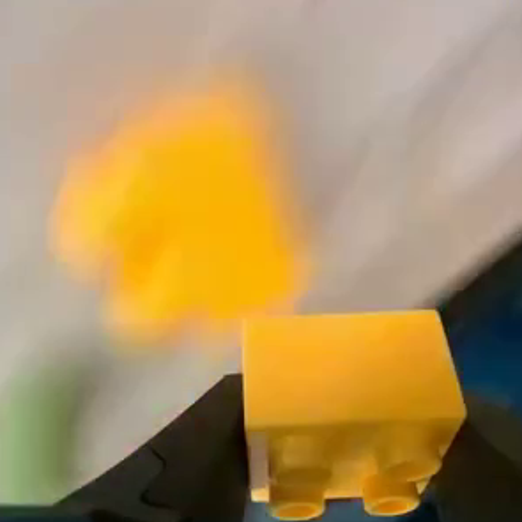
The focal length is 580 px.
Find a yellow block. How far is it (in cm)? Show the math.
Location: (354, 393)
Opposite edges: (244, 420), (464, 410)
Apparent size = √((464 - 244)² + (420 - 410)²) = 220 px
True size ≈ 3.2 cm
Depth = focal length × true size / apparent size = 580 × 3.2 / 220 = 8.4 cm
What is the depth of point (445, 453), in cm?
8.9
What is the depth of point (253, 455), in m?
0.086
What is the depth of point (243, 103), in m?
0.175
